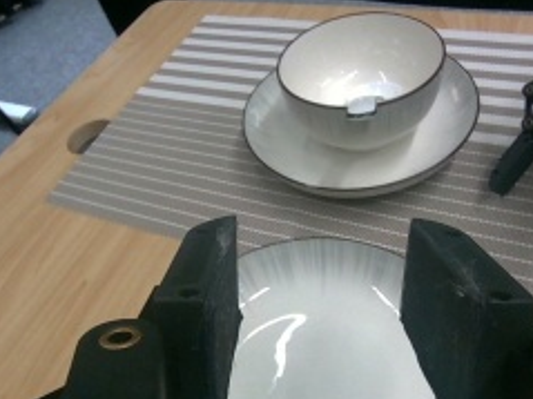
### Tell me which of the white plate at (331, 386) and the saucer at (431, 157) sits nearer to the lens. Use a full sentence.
Looking at the white plate at (331, 386) and the saucer at (431, 157), what sits nearer the lens is the white plate.

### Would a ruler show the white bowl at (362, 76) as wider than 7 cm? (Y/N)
Y.

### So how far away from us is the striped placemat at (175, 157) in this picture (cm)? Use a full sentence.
From the viewpoint of this photo, the striped placemat at (175, 157) is 42.4 cm away.

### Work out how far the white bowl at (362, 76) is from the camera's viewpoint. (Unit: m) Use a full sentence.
Along the camera's viewing axis, the white bowl at (362, 76) is 0.380 m out.

